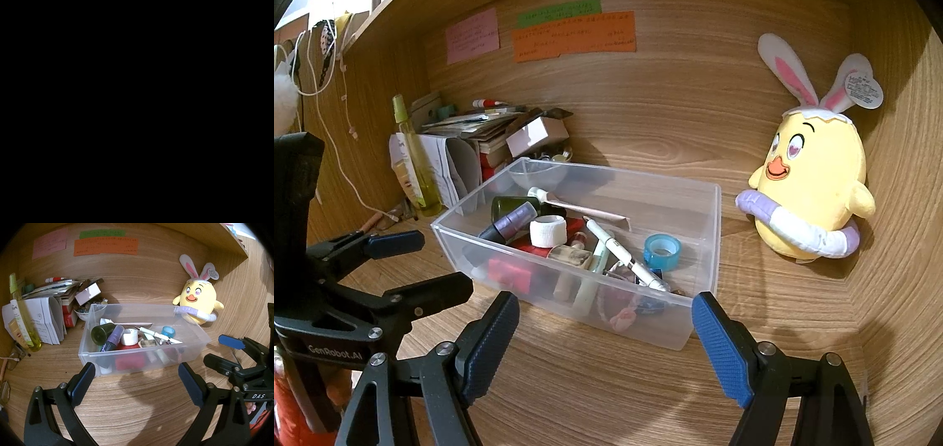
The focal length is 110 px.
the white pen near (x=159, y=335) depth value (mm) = 257
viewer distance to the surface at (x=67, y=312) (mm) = 237
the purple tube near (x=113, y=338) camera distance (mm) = 192
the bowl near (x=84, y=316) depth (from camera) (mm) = 266
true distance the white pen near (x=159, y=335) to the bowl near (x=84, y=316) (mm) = 208
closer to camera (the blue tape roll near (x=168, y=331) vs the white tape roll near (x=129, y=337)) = white tape roll
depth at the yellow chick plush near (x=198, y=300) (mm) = 300
